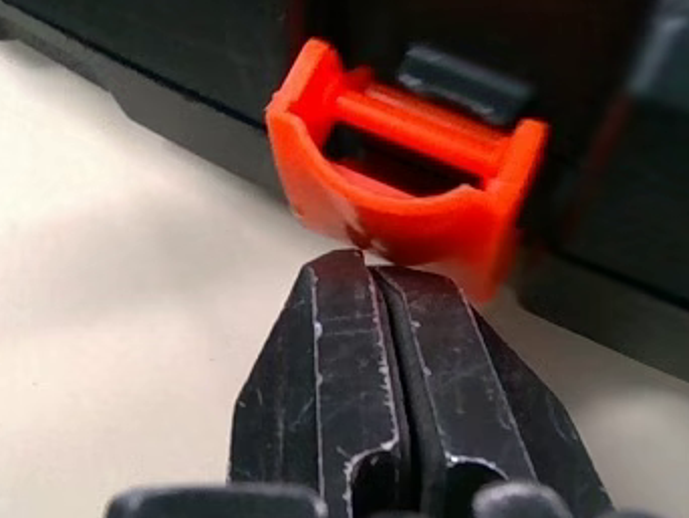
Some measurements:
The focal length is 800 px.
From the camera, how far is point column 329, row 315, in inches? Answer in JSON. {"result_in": 3.1}
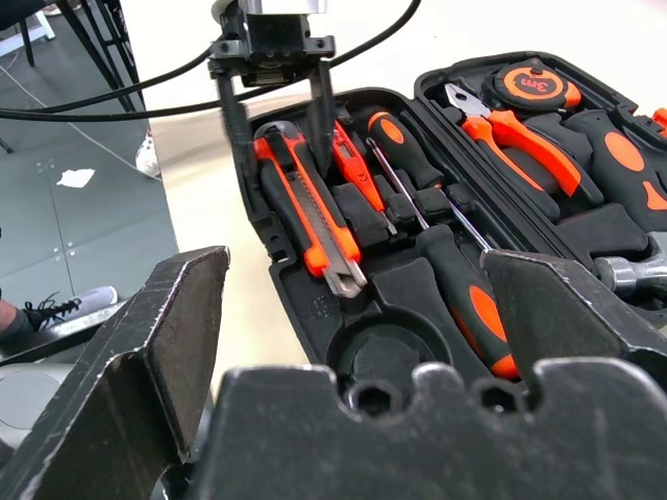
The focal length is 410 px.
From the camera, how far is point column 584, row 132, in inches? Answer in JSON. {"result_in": 11.4}
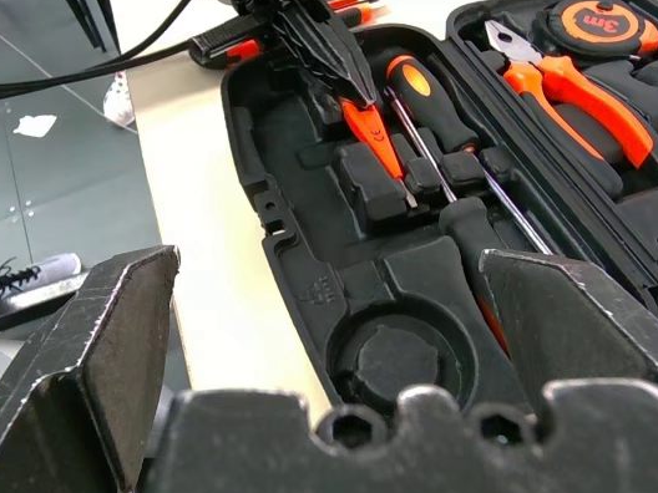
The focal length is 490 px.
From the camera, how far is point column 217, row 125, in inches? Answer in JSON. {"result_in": 12.2}
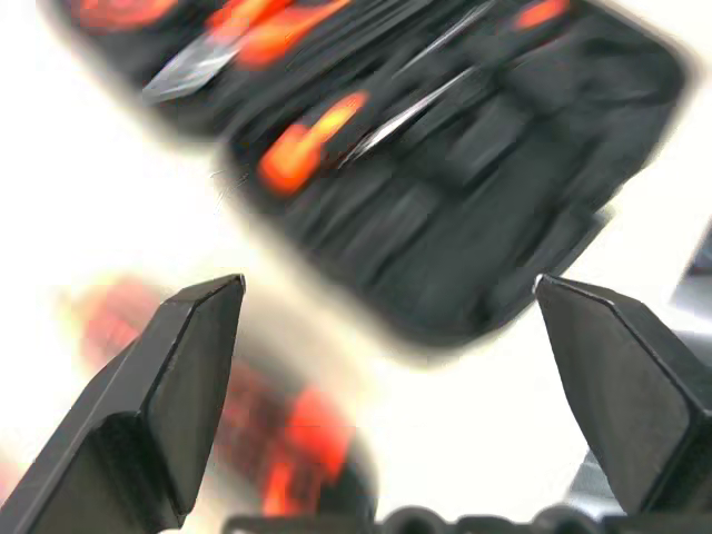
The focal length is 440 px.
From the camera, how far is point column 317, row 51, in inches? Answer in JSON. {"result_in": 8.5}
